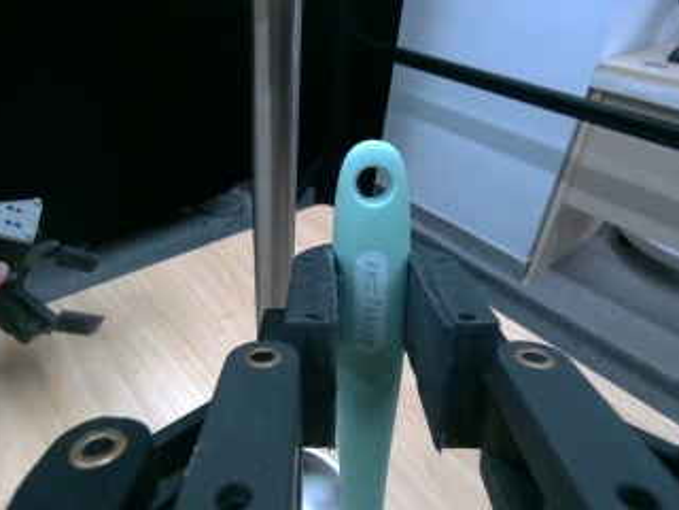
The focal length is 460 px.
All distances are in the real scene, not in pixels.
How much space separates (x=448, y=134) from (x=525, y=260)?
20.45 inches

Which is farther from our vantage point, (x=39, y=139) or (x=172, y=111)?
(x=172, y=111)

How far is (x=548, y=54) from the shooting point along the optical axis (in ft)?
4.29

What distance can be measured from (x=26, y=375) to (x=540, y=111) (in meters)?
1.42

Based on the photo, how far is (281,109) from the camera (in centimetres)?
17.3

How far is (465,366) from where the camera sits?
0.249 feet

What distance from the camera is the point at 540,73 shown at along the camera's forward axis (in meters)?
1.35

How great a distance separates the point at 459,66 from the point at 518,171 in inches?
18.49

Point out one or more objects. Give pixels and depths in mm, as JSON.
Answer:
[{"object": "spatula handle", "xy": [370, 309], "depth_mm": 103}]

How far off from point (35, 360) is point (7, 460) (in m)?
0.12

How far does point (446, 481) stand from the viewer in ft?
1.35

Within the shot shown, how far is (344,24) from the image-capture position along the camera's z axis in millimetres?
1355

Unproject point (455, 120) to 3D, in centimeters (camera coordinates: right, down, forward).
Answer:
(40.4, -47.2, 162.2)

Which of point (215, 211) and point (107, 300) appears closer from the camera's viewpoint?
point (107, 300)

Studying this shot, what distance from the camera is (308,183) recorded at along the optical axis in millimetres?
1705

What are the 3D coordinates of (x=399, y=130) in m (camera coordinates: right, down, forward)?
(0.237, -0.489, 1.820)

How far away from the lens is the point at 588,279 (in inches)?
66.31

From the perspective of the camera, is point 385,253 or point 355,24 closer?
point 385,253
